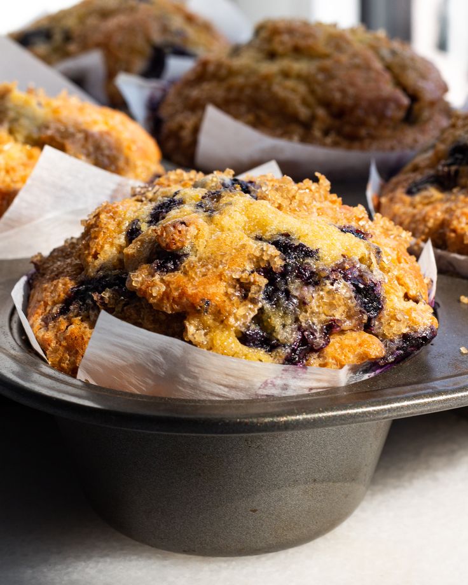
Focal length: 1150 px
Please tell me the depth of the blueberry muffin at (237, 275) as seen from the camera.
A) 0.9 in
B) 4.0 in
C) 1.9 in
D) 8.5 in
D

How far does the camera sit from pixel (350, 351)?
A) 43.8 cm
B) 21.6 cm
B

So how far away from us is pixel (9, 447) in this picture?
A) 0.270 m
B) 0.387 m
A

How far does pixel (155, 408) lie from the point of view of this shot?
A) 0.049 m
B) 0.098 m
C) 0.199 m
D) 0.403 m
C

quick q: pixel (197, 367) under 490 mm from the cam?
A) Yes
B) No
A

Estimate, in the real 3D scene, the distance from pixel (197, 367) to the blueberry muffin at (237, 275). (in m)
0.020 m

